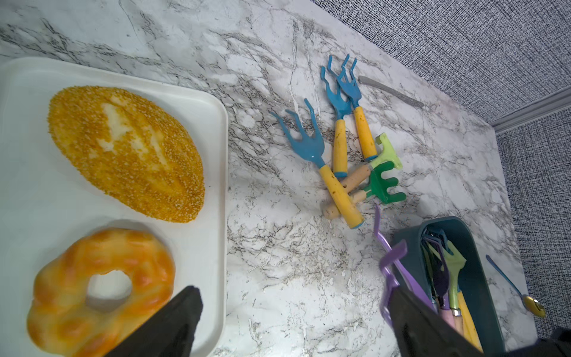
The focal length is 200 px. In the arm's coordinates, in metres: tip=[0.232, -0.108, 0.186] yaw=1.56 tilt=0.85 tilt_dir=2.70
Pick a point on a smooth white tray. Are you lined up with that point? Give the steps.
Smooth white tray: at (54, 208)
Going straight down, the gripper lands at: (229, 263)
Gap right in the picture ≈ -0.171 m
Gap up in the picture ≈ 0.053 m
Picture right, in the arm's axes = (cos(yaw), sin(yaw)) = (cos(1.56), sin(1.56)) = (0.011, 1.000)
Picture up, in the arm's axes = (-sin(yaw), cos(yaw)) = (-1.000, 0.011)
Move = gap right × picture right + gap up × picture up = -0.171 × (0.011, 1.000) + 0.053 × (-1.000, 0.011) = (-0.055, -0.170) m
Target = tip + move = (0.232, -0.108) + (-0.055, -0.170) = (0.177, -0.278) m
Length of the move = √((-0.055)² + (-0.170)²) = 0.179 m
Lined up (within 0.02 m)? 0.179 ≥ 0.02, so no
